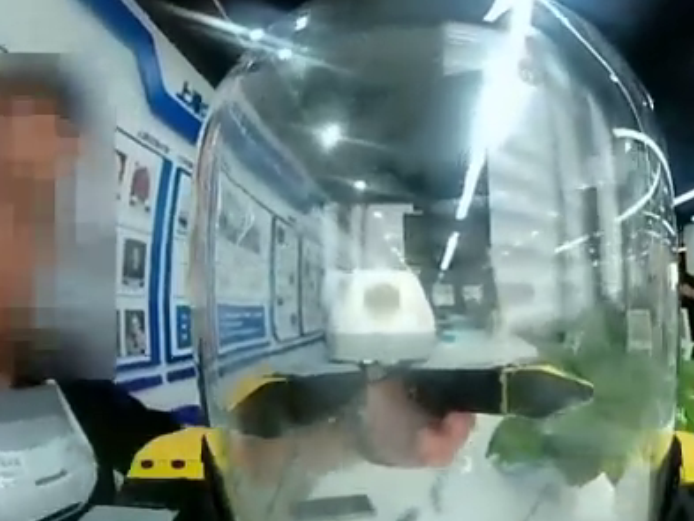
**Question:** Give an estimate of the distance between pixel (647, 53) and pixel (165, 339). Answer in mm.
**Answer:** 3586 mm.

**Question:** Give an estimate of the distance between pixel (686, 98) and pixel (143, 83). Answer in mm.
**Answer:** 3804 mm.

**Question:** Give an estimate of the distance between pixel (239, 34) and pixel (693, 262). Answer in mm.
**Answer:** 5344 mm.

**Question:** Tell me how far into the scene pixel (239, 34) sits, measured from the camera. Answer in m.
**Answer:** 2.110 m.

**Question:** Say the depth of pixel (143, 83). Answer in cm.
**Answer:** 166.7 cm.

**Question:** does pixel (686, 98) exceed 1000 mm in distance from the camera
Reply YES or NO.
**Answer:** YES.

